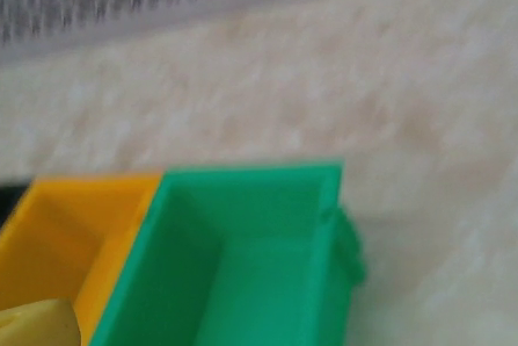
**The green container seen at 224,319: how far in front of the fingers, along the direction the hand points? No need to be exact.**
0.15 meters

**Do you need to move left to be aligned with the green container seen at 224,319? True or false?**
true

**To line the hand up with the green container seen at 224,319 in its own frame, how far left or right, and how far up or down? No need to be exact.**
left by 0.05 meters and down by 0.16 meters

